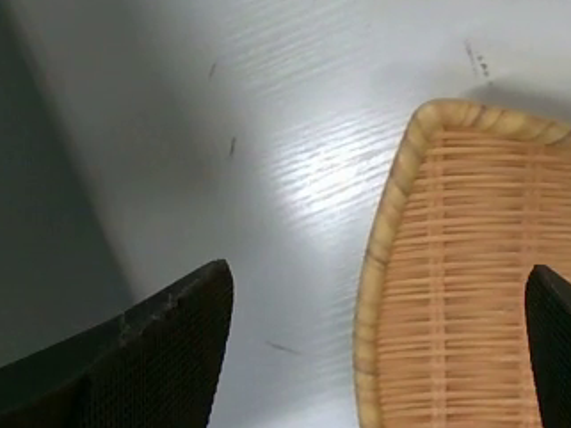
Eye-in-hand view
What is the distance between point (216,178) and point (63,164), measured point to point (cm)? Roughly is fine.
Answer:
Straight line: 8cm.
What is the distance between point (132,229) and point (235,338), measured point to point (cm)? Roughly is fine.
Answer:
Straight line: 7cm.
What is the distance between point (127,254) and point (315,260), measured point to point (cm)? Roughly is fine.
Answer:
Straight line: 9cm.
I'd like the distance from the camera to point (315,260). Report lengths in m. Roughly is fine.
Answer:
Its depth is about 0.32m.
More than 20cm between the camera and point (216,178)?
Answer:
Yes
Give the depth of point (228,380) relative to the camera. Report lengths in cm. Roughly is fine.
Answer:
I'd estimate 35cm.
